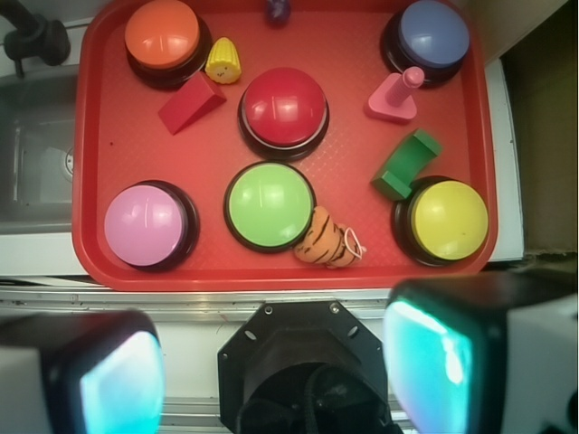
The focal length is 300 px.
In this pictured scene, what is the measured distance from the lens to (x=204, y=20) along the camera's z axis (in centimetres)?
30.3

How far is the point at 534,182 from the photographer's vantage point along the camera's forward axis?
0.972 ft

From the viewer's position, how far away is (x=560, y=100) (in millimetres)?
262

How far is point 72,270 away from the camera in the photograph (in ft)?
0.99

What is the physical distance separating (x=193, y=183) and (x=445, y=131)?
263 millimetres

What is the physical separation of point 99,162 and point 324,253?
246mm

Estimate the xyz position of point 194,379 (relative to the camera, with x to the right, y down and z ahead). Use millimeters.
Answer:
(-80, 159, 293)

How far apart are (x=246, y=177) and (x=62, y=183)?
206 mm

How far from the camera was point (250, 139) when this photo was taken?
286 mm

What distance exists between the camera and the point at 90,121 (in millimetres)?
298

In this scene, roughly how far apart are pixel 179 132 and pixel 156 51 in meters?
0.08

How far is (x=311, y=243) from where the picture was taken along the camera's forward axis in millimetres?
261

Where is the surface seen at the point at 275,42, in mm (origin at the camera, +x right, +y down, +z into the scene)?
(0, -184, 300)

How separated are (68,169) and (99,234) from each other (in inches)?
3.18

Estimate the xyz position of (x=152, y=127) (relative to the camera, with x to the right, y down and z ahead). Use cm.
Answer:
(-12.6, -9.6, 30.3)

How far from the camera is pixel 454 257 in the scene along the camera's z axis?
26.0cm

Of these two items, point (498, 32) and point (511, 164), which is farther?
point (511, 164)

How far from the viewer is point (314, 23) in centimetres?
30.1

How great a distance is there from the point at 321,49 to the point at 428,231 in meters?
0.21
